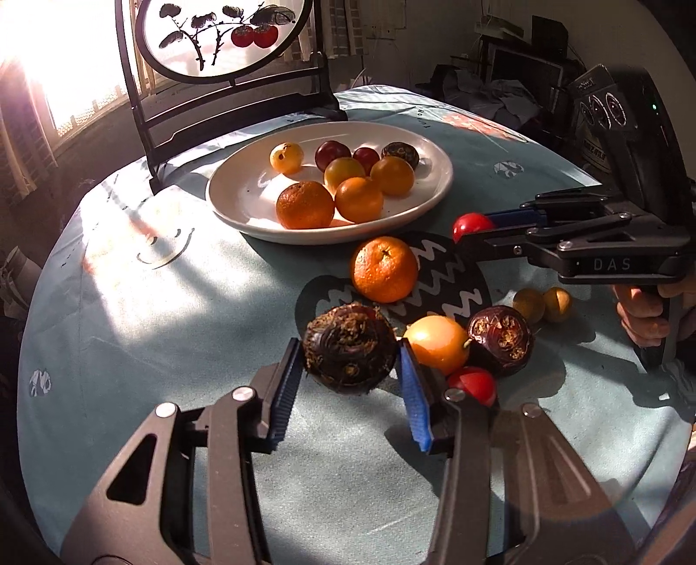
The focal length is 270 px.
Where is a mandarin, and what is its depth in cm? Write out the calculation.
Pixel: (383, 265)
Opposite edges: (350, 269), (418, 269)
Span in pixels = 418 − 350 = 68 px
Actual span ≈ 4.3 cm
Depth = focal length × actual span ÷ span in pixels = 270 × 4.3 ÷ 68 = 17.1 cm
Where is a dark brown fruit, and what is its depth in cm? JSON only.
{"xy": [349, 344], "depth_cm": 10.6}
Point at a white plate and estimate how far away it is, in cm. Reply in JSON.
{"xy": [242, 191], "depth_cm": 27.1}
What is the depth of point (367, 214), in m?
0.21
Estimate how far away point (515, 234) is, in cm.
13.0
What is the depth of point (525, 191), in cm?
26.1
